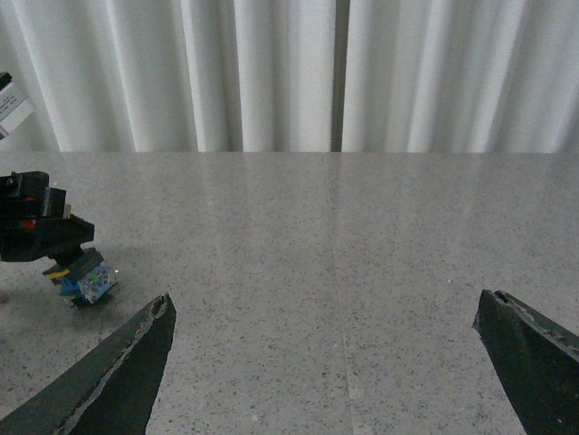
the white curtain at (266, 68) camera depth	63.6 centimetres.
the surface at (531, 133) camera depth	67.4 centimetres.
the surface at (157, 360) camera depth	8.8 centimetres.
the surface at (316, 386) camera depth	26.0 centimetres.
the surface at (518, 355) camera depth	8.5 centimetres.
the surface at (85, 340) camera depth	29.4 centimetres.
